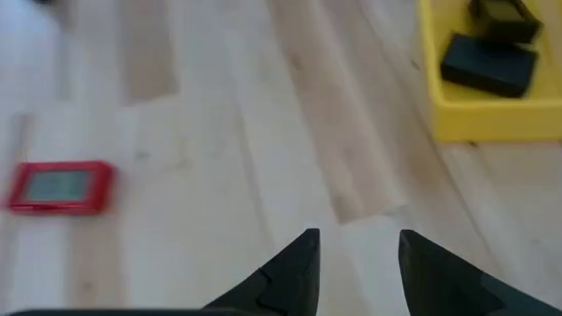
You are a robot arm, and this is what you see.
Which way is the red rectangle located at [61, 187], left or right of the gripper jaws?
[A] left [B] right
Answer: [A]
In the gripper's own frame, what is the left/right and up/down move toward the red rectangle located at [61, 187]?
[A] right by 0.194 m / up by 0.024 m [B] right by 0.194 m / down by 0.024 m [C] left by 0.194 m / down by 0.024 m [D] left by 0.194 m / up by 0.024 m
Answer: [C]
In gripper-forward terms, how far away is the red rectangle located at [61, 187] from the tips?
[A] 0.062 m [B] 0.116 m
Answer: [B]
